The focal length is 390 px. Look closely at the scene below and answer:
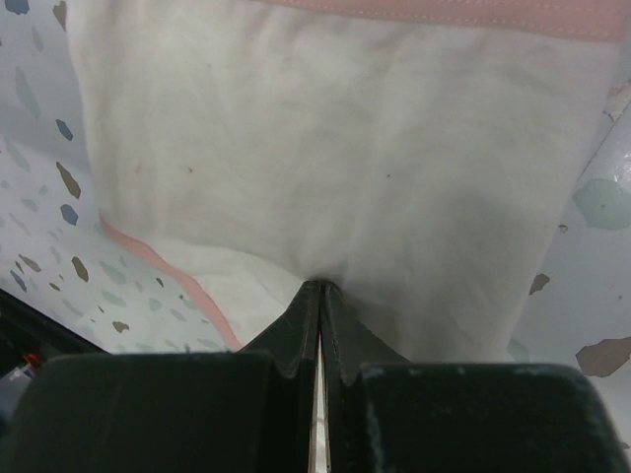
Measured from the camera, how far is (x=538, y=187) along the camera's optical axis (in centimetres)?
9.6

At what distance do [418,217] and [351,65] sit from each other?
46 millimetres

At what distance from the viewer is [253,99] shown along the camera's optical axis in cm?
11.7

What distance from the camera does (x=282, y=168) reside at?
12.6 centimetres

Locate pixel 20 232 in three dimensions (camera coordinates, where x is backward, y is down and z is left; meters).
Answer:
(-0.248, -0.007, 0.196)

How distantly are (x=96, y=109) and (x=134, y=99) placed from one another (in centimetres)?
2.2

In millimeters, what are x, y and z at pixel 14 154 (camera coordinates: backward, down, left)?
(-200, -46, 162)

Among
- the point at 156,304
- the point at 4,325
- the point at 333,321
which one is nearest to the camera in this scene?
the point at 333,321

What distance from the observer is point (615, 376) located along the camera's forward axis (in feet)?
0.392

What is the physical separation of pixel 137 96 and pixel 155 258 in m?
0.078

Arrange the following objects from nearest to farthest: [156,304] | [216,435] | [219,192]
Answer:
1. [216,435]
2. [219,192]
3. [156,304]

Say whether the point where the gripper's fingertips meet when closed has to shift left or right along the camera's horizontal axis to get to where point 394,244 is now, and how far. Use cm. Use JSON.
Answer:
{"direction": "right", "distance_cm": 2.4}

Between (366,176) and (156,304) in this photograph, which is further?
(156,304)

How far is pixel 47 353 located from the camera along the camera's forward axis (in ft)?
1.071

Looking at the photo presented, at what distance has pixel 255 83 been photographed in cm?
11.4

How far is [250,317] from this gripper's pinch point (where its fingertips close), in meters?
0.049

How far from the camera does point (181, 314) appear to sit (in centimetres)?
21.5

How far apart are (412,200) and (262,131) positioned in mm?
51

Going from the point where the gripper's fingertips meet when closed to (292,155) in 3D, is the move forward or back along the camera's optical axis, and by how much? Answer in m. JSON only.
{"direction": "back", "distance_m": 0.028}

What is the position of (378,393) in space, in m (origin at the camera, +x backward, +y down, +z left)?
(-0.032, 0.012, -0.005)

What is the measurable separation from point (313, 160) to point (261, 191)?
0.025 metres

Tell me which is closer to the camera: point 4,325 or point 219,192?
point 219,192

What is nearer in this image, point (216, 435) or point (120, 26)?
point (216, 435)

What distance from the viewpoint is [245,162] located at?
131 millimetres

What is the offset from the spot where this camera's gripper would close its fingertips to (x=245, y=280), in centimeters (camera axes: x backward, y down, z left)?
(-2.1, -0.1, 3.3)

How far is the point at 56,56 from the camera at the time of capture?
0.149 meters

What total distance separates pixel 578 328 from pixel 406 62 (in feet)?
0.305
